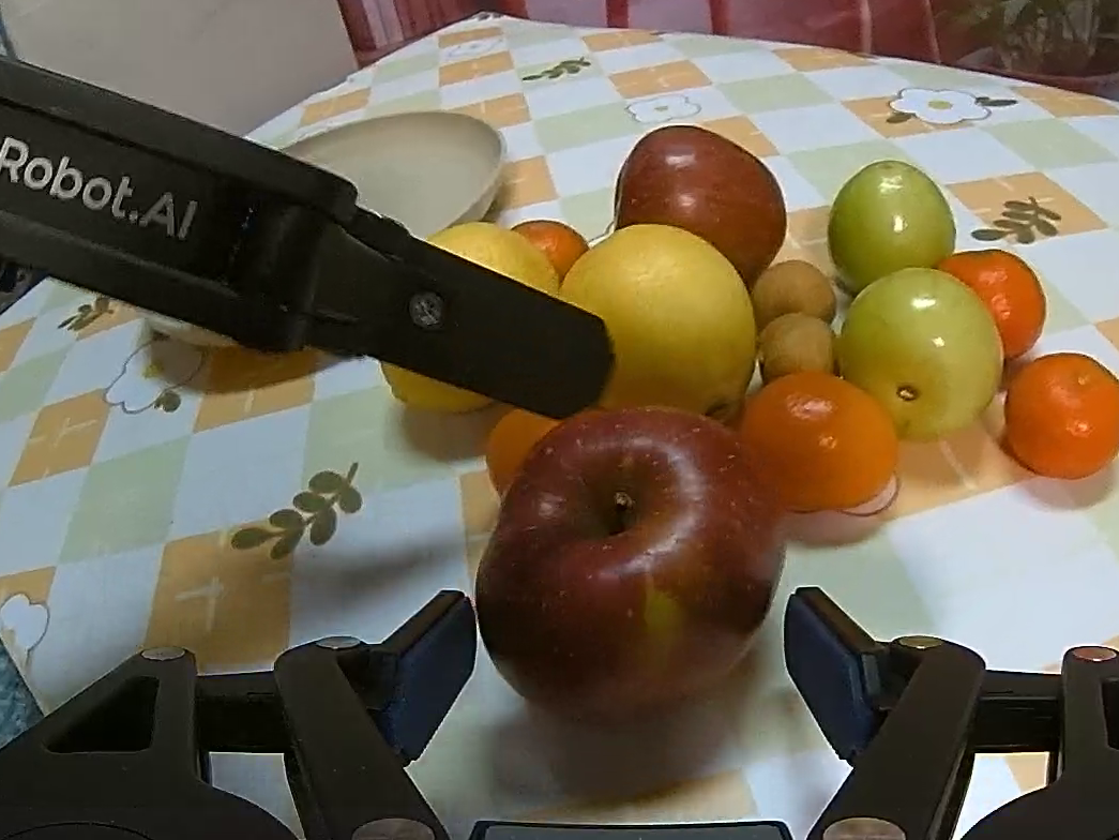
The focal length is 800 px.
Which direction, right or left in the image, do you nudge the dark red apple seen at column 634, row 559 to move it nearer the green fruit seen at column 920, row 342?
right

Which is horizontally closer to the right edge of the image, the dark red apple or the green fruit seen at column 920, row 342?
the green fruit

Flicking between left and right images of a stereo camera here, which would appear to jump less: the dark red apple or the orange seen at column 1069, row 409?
the orange

